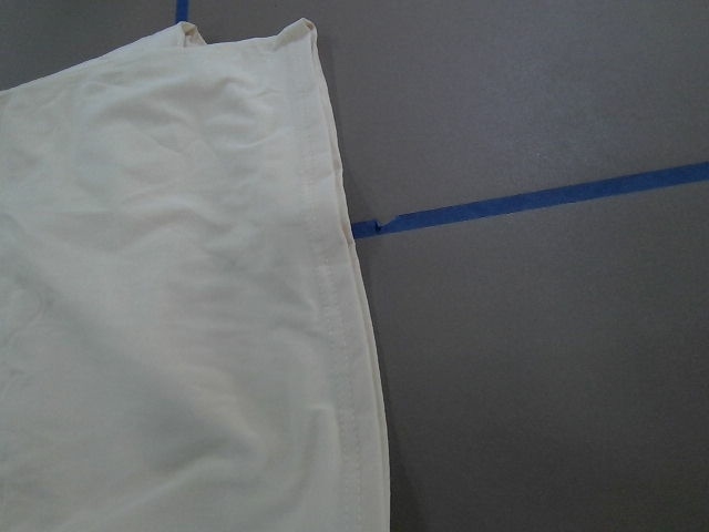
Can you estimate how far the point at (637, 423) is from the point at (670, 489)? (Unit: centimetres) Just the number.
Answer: 2.8
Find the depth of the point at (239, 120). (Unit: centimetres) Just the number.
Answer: 33.7
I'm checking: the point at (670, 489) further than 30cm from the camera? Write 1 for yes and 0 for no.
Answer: 0
